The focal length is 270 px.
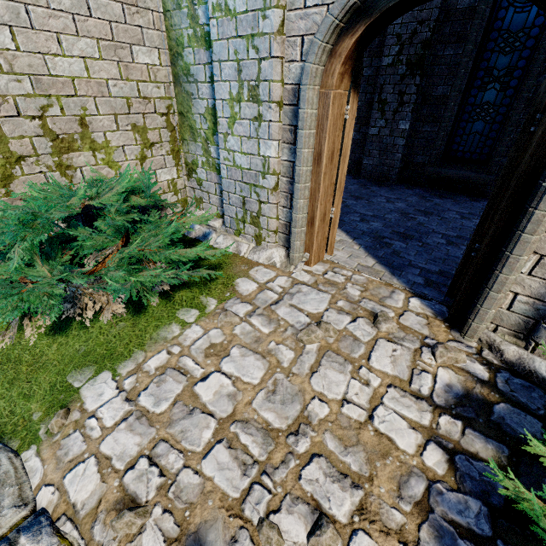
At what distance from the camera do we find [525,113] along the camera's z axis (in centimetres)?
568

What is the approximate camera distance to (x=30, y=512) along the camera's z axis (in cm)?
185

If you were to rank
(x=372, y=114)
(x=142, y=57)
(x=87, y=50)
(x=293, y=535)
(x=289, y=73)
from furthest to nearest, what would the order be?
(x=372, y=114) > (x=142, y=57) > (x=87, y=50) > (x=289, y=73) > (x=293, y=535)

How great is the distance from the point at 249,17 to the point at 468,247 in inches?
128

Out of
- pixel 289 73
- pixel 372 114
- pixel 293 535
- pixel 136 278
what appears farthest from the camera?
pixel 372 114

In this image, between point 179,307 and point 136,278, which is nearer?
point 136,278

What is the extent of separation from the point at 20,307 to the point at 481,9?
28.3ft

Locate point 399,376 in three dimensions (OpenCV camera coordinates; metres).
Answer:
(1.11, 0.91, 2.39)

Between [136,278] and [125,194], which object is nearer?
[136,278]

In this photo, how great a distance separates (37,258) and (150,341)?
4.06 feet

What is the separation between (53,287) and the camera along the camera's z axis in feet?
7.07

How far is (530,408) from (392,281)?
1.74 meters

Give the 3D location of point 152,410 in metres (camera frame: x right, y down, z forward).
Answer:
(-1.00, 1.14, 2.27)

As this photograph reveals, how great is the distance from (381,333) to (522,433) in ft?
3.89

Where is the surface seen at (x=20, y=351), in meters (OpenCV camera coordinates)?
(-2.58, 0.80, 2.78)

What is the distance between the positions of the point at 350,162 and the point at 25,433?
884 centimetres

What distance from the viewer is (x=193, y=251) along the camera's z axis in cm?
264

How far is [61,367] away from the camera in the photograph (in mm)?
2676

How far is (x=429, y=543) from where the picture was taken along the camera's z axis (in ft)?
5.26

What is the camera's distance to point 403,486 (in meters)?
1.83

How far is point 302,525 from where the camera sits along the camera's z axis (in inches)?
66.6

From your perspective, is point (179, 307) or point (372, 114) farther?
point (372, 114)

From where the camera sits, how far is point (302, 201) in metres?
3.22
